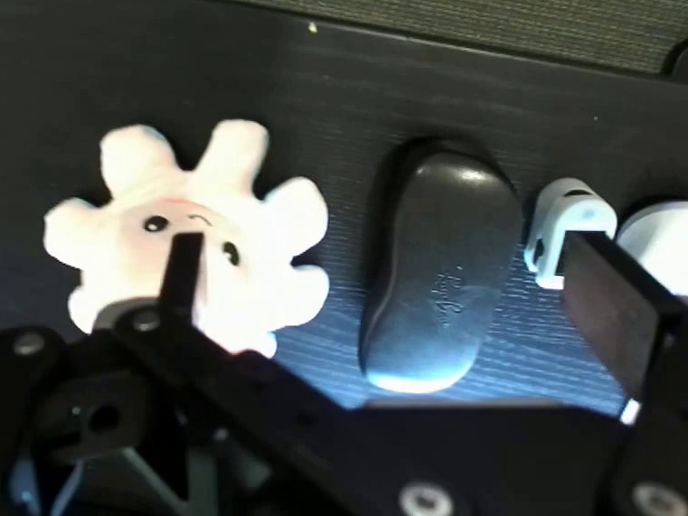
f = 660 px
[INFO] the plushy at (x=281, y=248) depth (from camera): 39.7 cm
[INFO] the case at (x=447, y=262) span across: 7.5 cm
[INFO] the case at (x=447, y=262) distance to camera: 39.5 cm
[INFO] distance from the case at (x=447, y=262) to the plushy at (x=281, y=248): 9.9 cm
